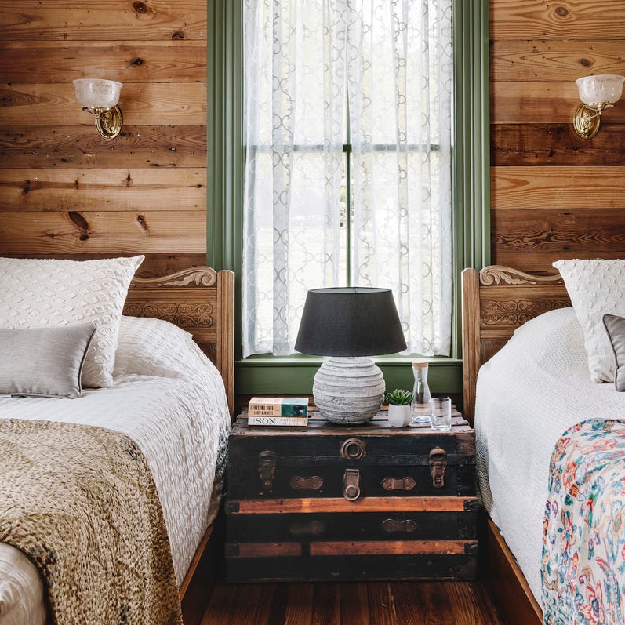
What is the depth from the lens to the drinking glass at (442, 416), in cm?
231.2
